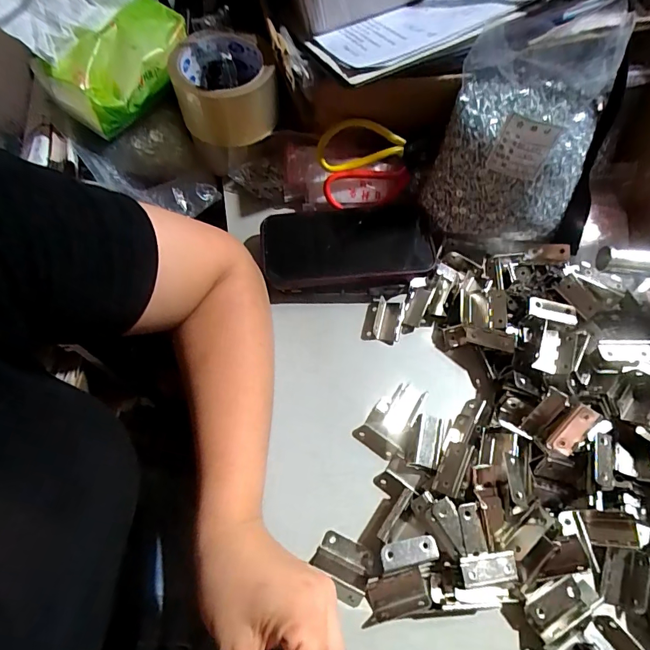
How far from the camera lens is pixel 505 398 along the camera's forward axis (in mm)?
369

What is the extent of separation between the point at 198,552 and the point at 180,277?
0.605 feet

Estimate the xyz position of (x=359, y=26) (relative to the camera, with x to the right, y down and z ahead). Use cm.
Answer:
(3.1, -26.8, 38.7)

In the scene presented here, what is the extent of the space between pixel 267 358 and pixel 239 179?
22.4cm

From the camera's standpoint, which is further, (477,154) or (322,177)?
(322,177)

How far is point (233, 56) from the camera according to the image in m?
0.412

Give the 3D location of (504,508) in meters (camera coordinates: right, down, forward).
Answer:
(0.136, 0.139, 0.328)

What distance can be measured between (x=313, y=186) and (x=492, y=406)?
274mm

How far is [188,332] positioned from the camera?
31.8 centimetres

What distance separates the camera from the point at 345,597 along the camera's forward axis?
1.019 ft

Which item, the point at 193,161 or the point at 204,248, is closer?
the point at 204,248

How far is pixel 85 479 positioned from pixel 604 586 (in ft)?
1.233

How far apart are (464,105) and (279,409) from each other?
0.299 metres

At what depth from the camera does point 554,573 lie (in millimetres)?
307

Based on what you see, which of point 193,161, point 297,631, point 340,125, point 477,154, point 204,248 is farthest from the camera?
point 193,161

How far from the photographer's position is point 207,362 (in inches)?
12.30

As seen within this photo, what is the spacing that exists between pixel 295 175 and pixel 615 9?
302mm

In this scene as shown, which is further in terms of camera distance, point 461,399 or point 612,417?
point 461,399

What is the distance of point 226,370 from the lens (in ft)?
1.028

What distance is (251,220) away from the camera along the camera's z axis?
44.6 cm

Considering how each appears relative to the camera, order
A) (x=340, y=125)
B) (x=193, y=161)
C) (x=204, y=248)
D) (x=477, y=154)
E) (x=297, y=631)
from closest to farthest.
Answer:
(x=297, y=631) < (x=204, y=248) < (x=477, y=154) < (x=340, y=125) < (x=193, y=161)

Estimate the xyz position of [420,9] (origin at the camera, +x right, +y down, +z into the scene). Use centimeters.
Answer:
(8.2, -27.2, 37.2)

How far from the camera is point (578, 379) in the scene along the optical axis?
1.132 feet
